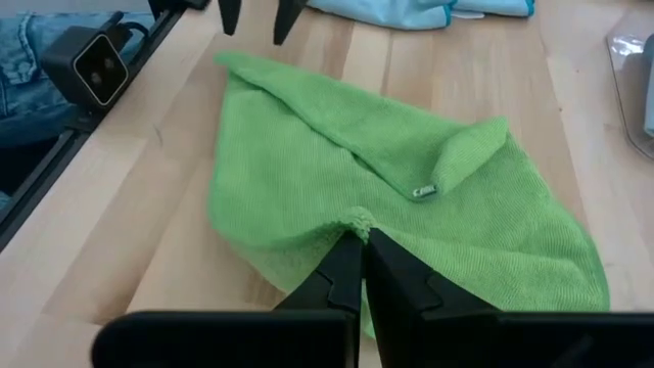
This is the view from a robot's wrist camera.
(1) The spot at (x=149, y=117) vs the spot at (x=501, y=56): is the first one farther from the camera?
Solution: No
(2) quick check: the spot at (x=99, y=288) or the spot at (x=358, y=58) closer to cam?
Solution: The spot at (x=99, y=288)
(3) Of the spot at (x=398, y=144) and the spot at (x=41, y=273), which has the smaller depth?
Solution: The spot at (x=41, y=273)
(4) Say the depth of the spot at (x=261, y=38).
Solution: About 35.3 centimeters
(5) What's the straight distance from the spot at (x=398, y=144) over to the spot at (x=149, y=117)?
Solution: About 21.2 centimeters
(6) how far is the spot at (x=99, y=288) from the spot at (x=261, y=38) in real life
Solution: About 27.6 centimeters
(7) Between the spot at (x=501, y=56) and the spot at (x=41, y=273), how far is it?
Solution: About 47.6 centimeters
